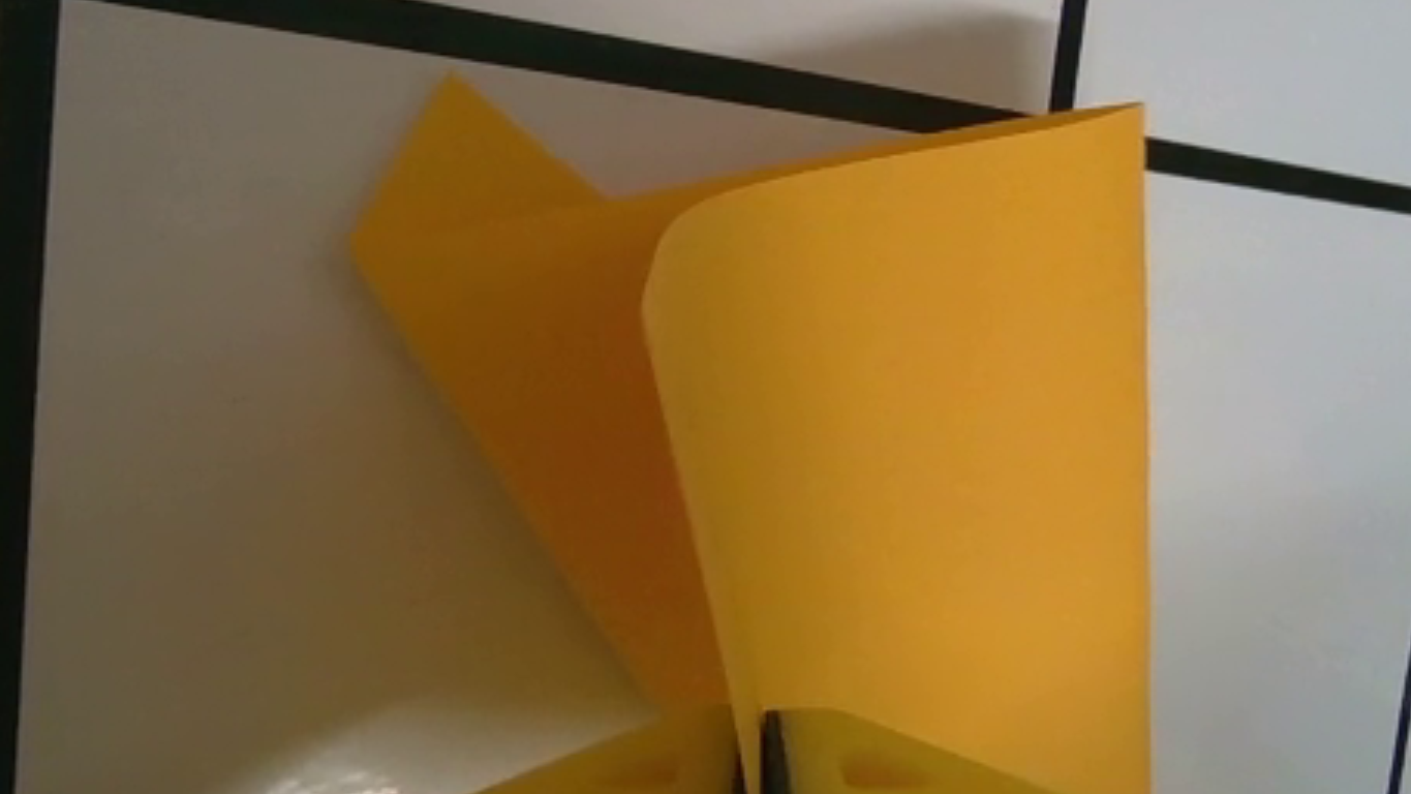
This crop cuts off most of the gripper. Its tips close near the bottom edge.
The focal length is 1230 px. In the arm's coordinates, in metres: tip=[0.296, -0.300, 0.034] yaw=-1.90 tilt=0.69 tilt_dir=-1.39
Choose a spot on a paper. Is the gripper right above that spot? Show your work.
Paper: pixel (810, 417)
Spot straight below the gripper: (616, 657)
Error right in the picture ≈ 0.019 m
Error up in the picture ≈ 0.020 m
Picture right, in the arm's axes = (cos(yaw), sin(yaw)) = (cos(-1.90), sin(-1.90)) = (-0.323, -0.946)
Picture up, in the arm's axes = (-sin(yaw), cos(yaw)) = (0.946, -0.323)
Move = error right × picture right + error up × picture up = 0.019 × (-0.323, -0.946) + 0.020 × (0.946, -0.323) = (0.013, -0.024) m
Target = tip + move = (0.296, -0.300) + (0.013, -0.024) = (0.309, -0.324) m
Length of the move = √(0.013² + (-0.024)²) = 0.027 m
Lined up (within 0.02 m)? 0.027 ≥ 0.02, so no
